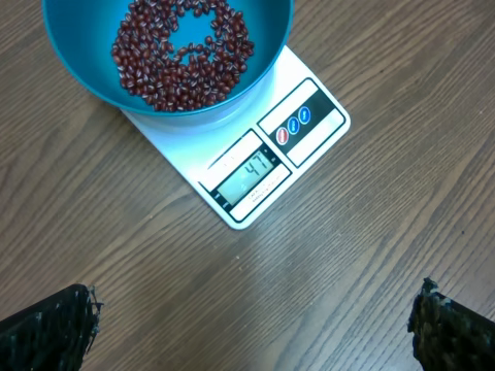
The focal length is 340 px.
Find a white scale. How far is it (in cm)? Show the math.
Position in the image: (240, 148)
Edges: (181, 173), (301, 61)
Size in pixels = sqrt((301 - 181)^2 + (173 - 61)^2) = 164 px
Physical size ≈ 15.1 cm
Distance = focal length * physical size / size in pixels = 340 * 15.1 / 164 = 31.3 cm
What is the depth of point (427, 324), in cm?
9.0
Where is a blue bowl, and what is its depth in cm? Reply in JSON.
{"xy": [83, 21], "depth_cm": 25.1}
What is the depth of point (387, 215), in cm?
32.3
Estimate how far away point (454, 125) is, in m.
0.338
